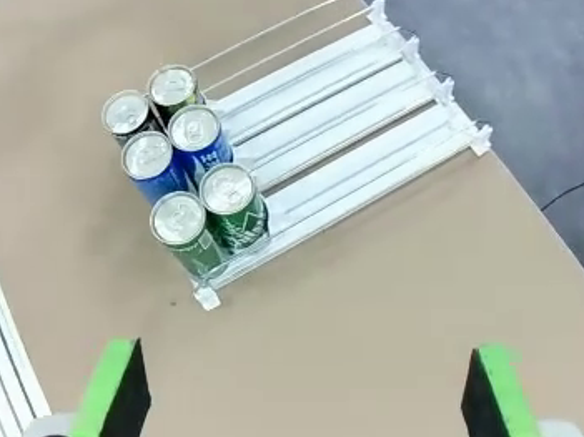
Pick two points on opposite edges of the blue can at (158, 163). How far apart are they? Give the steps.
Actual span ≈ 4.6 cm
Edge pixels: (131, 176), (173, 156)
Apparent span = √((173 - 131)² + (176 - 156)²) = 47 px
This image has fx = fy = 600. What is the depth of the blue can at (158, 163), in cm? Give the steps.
Distance from the camera = focal length · actual span / apparent span = 600 · 4.6 / 47 = 58.7 cm
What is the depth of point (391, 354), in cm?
61.1
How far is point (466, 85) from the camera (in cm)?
176.5
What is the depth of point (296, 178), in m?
0.70
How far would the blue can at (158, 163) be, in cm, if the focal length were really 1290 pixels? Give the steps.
Distance from the camera = focal length · actual span / apparent span = 1290 · 4.6 / 47 = 126.3 cm
